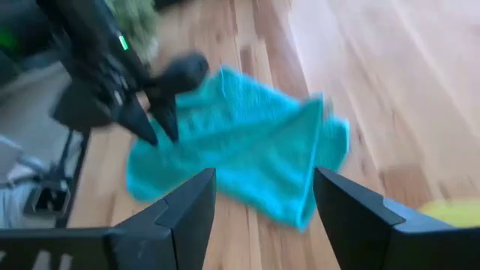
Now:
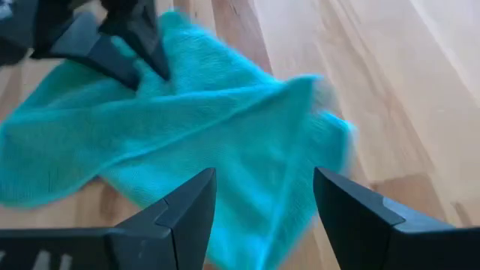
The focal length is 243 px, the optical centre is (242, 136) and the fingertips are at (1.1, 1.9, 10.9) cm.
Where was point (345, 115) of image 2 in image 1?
[359, 119]
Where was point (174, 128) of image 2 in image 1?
[234, 143]
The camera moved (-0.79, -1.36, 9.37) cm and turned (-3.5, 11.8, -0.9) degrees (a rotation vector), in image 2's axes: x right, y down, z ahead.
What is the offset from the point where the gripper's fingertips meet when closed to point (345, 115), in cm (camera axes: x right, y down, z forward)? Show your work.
Same point in image 1: (359, 119)
Lens distortion: small
With the camera's turn undone = (359, 119) rotated by (3.5, -11.8, 0.9) degrees = (303, 107)
Shift in x = 303 - 345 = -42 px
Pixels from centre = 303 - 242 = 61 px
Depth = (focal length * move right - pixels from centre * move ahead) / shift = (243 * (-0.79) - 61 * 9.37) / (-42) = (-191.97 - 571.57) / (-42) = -763.54 / (-42) = 18.2 cm
Right of the camera = (x - centre x) * depth / focal length = (345 - 242) * 18.2 / 243 = 7.7 cm
Down from the camera = (y - centre y) * depth / focal length = (115 - 136) * 18.2 / 243 = -1.6 cm
From the fingertips = (right, down, depth) - fingertips = (7.7, -1.6, 18.2) - (1.1, 1.9, 10.9) = (6.6, -3.5, 7.3) cm
Between the fingers? no
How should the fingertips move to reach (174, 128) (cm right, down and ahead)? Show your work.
Same point in image 1: (234, 143)
Lens distortion: small
With the camera's turn undone = (234, 143) rotated by (3.5, -11.8, 0.9) degrees = (183, 128)
Shift in x = 183 - 174 = 9 px, too small to triangulate
Depth by eye ≈ 20.8 cm
Right of the camera = (x - centre x) * depth / focal length = (174 - 242) * 20.8 / 243 = -5.8 cm
Down from the camera = (y - centre y) * depth / focal length = (128 - 136) * 20.8 / 243 = -0.7 cm
From the fingertips = (right, down, depth) - fingertips = (-5.8, -0.7, 20.8) - (1.1, 1.9, 10.9) = (-6.9, -2.6, 9.9) cm
Between the fingers? no
